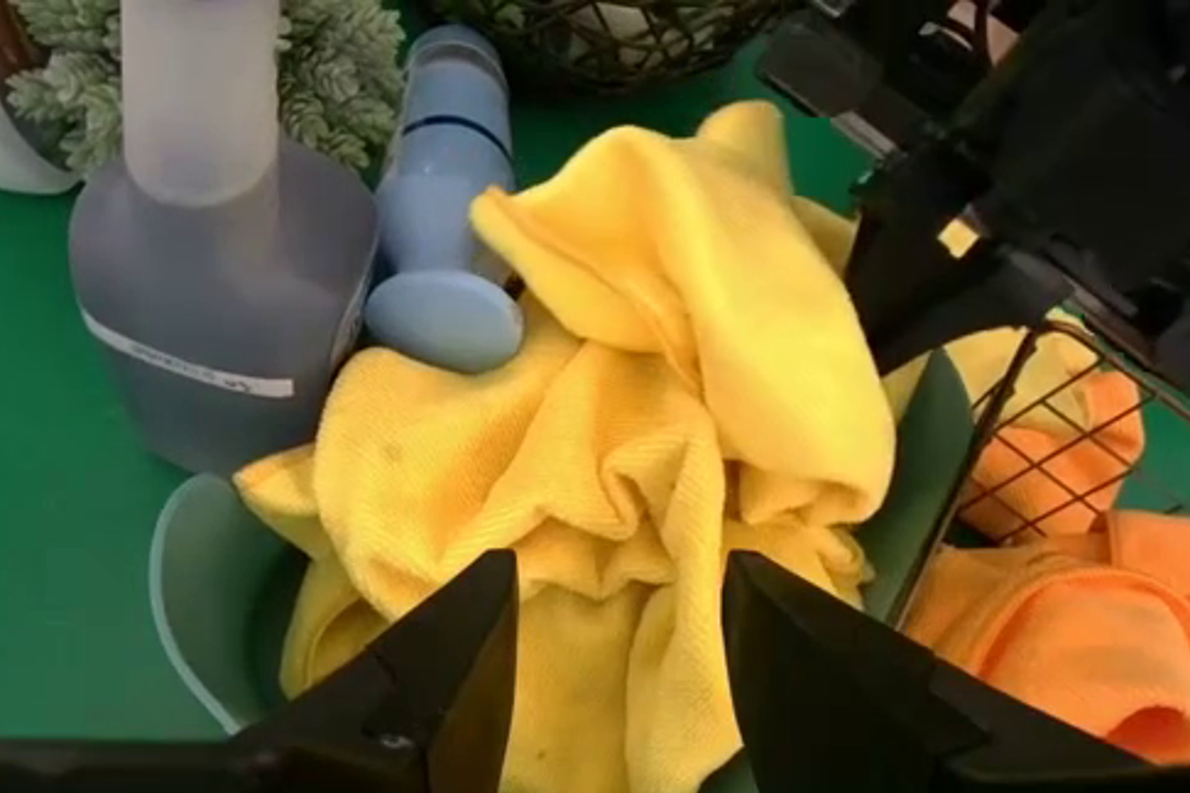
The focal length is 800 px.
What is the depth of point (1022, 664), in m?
0.242
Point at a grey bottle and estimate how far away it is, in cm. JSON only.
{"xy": [226, 219], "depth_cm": 21.5}
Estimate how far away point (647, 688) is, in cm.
23.0
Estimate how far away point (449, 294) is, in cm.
26.5
